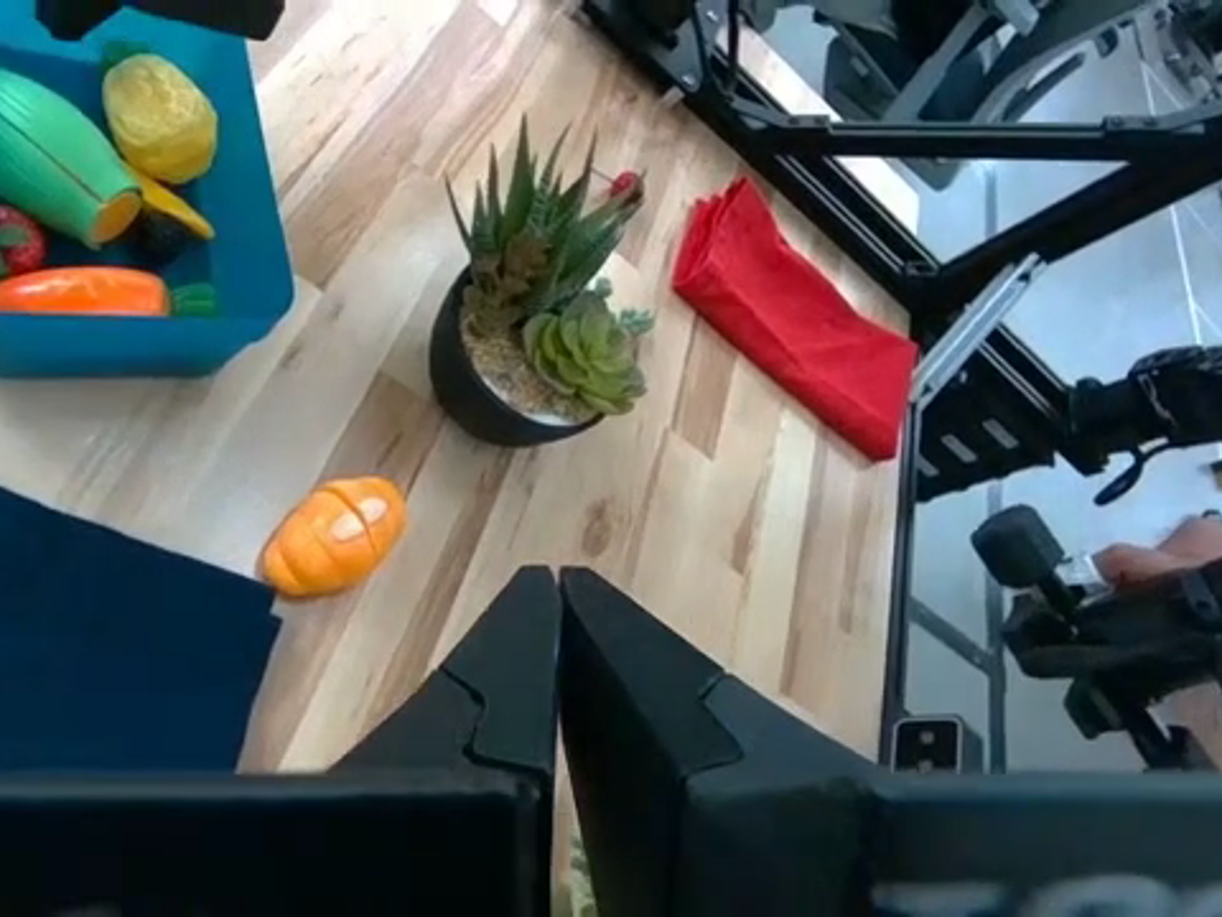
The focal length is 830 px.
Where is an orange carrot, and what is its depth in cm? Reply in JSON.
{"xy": [67, 291], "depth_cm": 31.7}
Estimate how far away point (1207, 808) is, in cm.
3.5
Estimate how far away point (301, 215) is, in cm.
43.6
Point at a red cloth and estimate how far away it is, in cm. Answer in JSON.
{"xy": [757, 291], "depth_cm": 62.5}
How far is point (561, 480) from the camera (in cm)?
47.1
